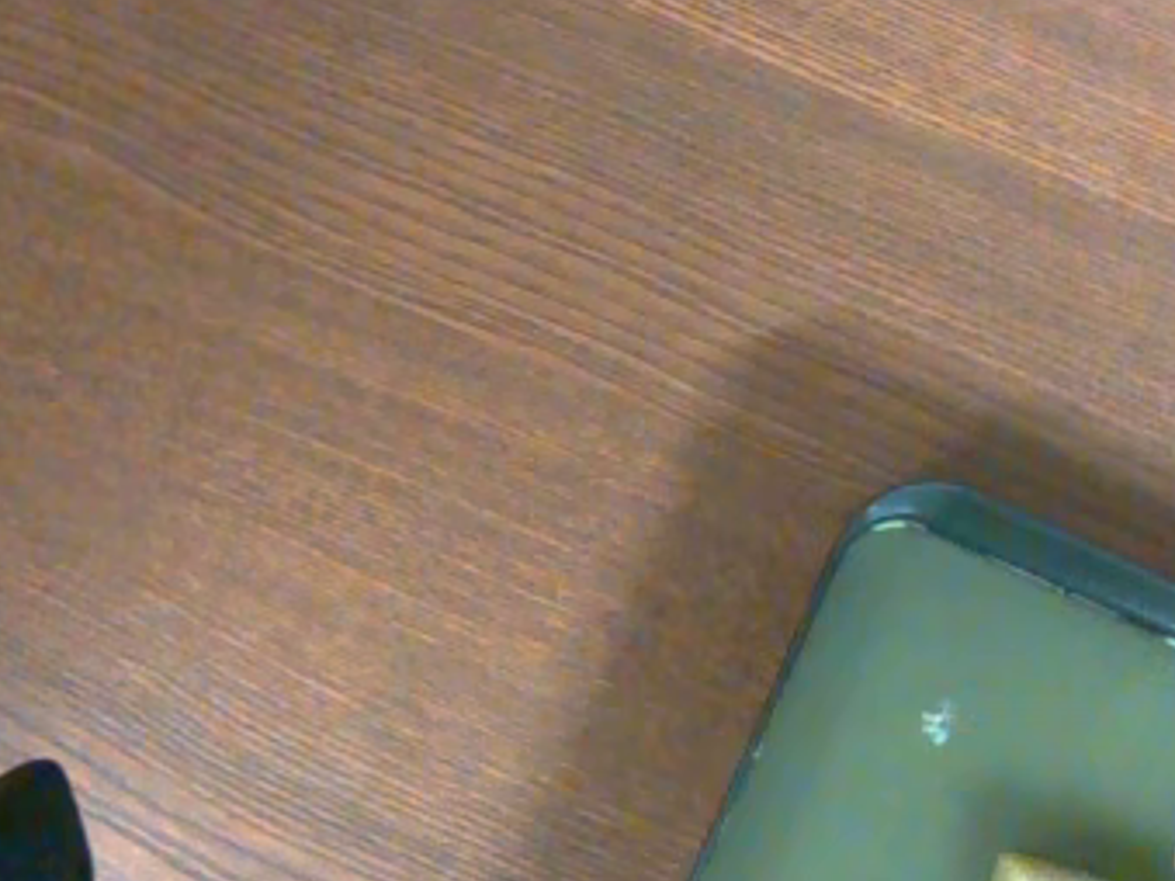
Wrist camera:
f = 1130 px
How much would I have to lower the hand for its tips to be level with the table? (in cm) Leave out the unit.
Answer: 20.7
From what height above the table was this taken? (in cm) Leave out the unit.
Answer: 30.6
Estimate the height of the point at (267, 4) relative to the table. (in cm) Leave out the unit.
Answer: 0.0
